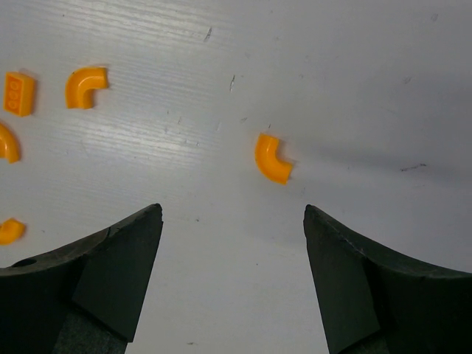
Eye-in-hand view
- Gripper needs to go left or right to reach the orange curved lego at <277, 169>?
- right
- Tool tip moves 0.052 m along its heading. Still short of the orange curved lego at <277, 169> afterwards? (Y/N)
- Y
